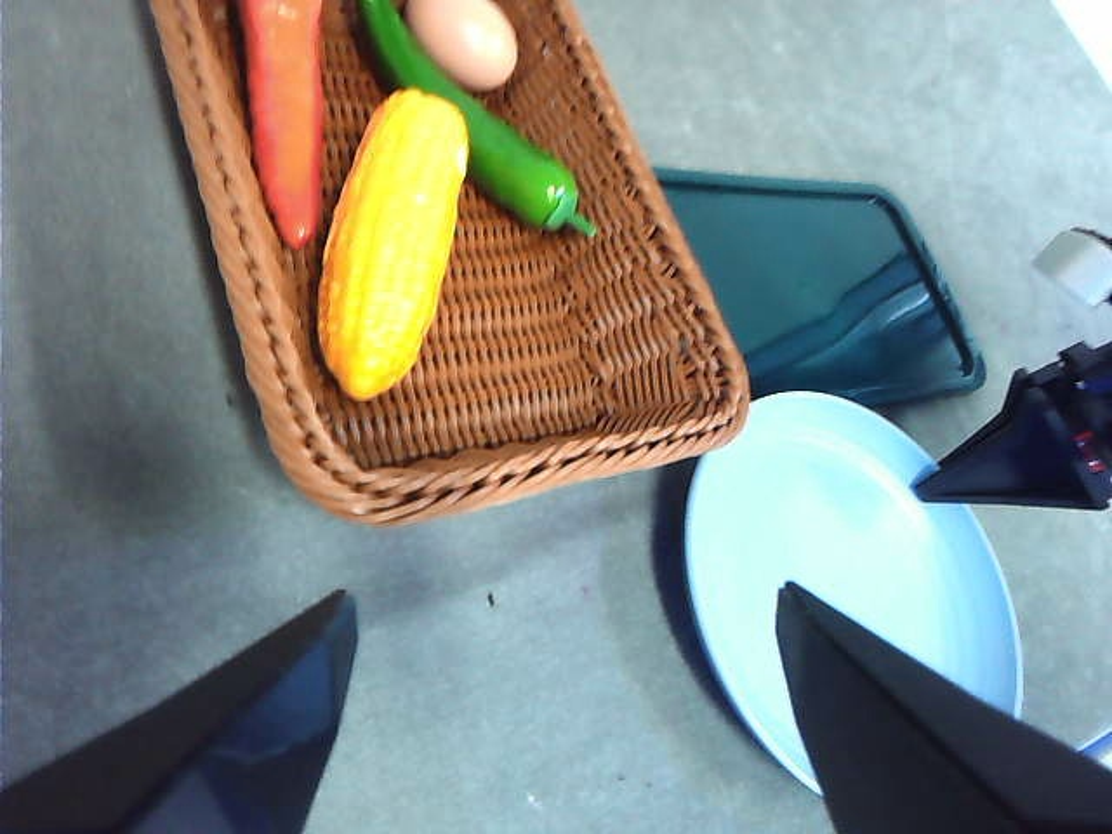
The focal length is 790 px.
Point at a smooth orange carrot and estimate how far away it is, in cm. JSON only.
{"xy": [284, 106], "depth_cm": 31.6}
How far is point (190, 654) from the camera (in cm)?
26.1
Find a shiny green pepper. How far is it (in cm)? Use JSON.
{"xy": [485, 141], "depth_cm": 36.9}
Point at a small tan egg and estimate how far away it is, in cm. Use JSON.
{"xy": [461, 40], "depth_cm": 38.6}
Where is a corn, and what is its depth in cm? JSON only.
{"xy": [395, 238], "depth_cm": 30.1}
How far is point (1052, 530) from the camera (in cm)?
49.9
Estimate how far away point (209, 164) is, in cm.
26.9
